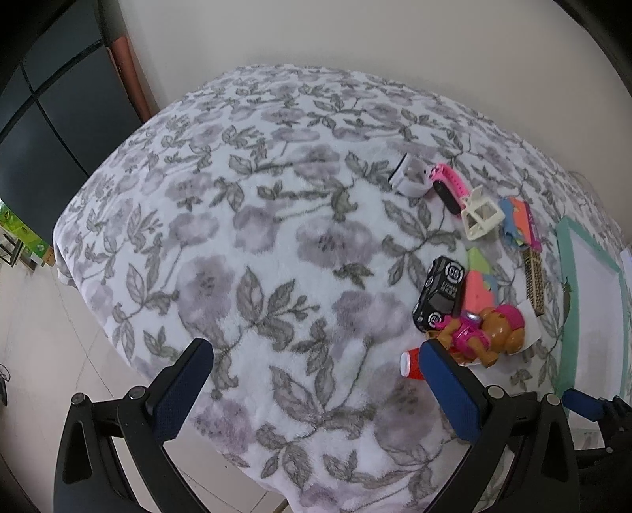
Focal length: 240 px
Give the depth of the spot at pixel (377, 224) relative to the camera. About 23.5 cm from the camera.
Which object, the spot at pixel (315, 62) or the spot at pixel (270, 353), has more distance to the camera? I think the spot at pixel (315, 62).
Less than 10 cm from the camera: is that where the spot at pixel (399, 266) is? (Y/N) N
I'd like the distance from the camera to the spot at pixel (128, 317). Somewhere near 20.2 cm.
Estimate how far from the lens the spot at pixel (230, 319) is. Somewhere near 20.0 cm.
